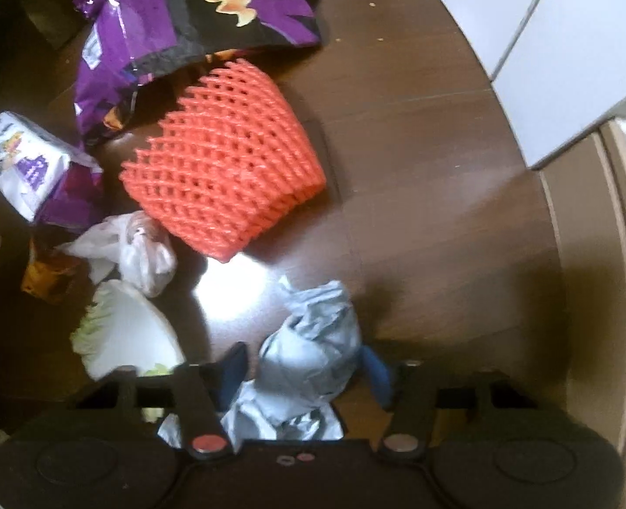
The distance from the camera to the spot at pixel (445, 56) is 6.5 inches.
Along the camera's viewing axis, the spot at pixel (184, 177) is 5.3 inches out.
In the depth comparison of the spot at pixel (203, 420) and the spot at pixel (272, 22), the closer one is the spot at pixel (203, 420).
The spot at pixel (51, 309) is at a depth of 7.3 inches.
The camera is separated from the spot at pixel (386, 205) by 6.4 inches.
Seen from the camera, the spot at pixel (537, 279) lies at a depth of 5.7 inches.
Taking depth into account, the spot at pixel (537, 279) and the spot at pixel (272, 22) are 8.1 inches apart.
